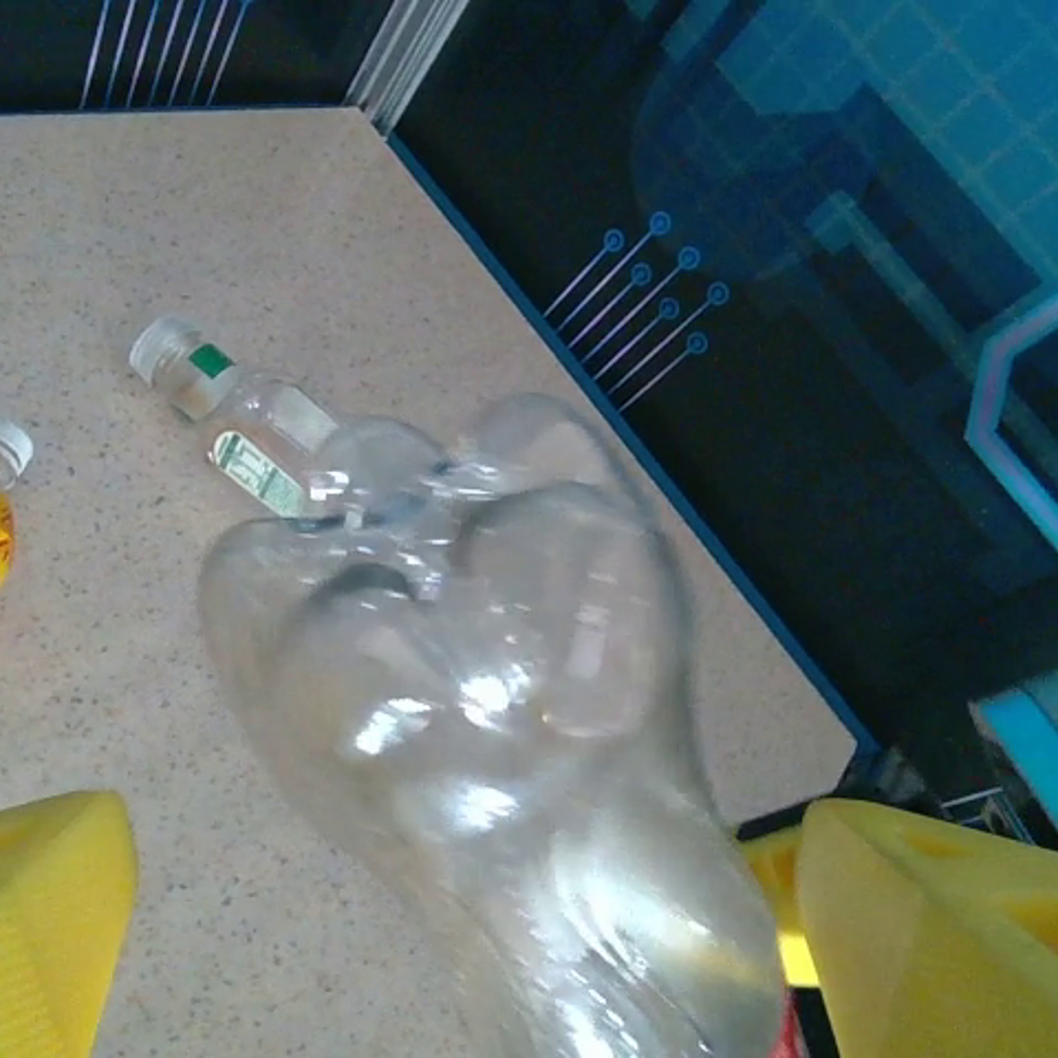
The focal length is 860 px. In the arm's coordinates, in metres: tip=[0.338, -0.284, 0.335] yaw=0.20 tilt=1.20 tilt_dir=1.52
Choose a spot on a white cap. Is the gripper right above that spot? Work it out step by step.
White cap: at (5, 439)
Spot straight below the gripper: below the image
Gap right in the image ~ -0.075 m
Gap up in the image ~ 0.234 m
Image right, in the arm's axes = (cos(yaw), sin(yaw)) = (cos(0.20), sin(0.20)) = (0.980, 0.199)
Image up, in the arm's axes = (-sin(yaw), cos(yaw)) = (-0.199, 0.980)
Move = gap right * image right + gap up * image up = -0.075 * (0.980, 0.199) + 0.234 * (-0.199, 0.980) = (-0.120, 0.214) m
Target = tip + move = (0.338, -0.284) + (-0.120, 0.214) = (0.218, -0.070) m
Length of the move = sqrt((-0.120)**2 + 0.214**2) = 0.245 m
Lined up (within 0.02 m)? 0.245 >= 0.02, so no
